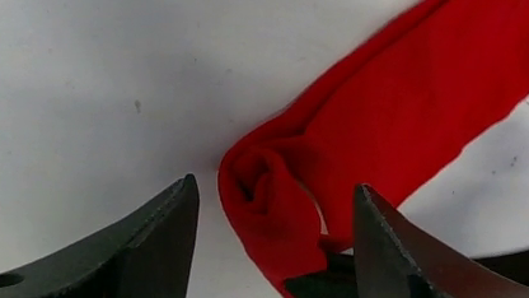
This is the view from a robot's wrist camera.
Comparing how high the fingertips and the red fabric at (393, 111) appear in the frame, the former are lower.
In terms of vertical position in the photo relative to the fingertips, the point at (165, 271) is further down.
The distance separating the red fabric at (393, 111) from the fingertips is 0.093 meters.
